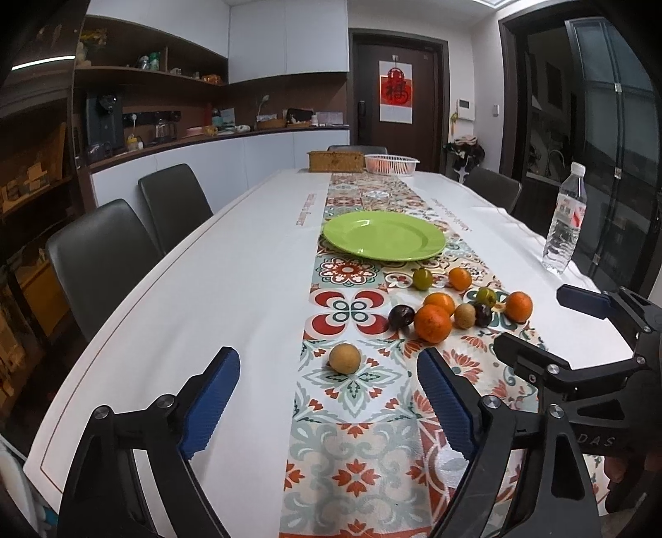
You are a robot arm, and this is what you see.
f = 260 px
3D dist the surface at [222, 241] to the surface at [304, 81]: 2.2 metres.
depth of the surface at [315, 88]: 1.8 metres.
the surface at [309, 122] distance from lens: 1.9 metres.
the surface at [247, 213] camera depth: 0.6 metres.
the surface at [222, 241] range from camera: 0.5 metres.
